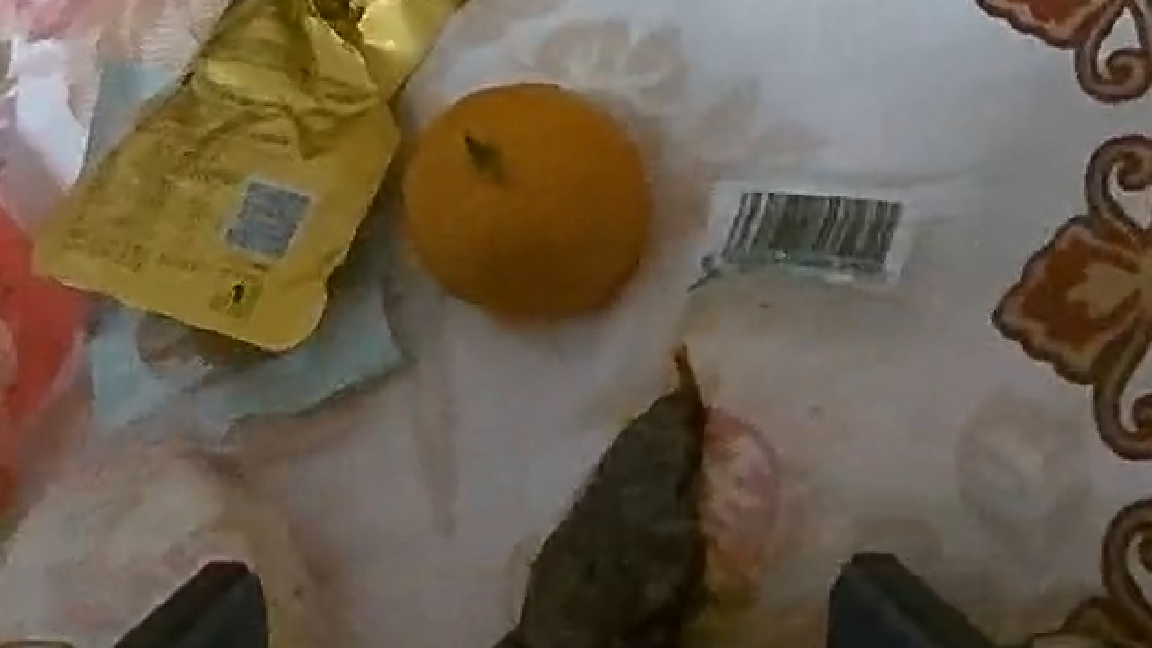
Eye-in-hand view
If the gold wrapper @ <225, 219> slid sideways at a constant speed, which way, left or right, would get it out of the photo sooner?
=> left
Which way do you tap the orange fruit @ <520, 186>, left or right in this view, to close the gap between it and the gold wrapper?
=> left
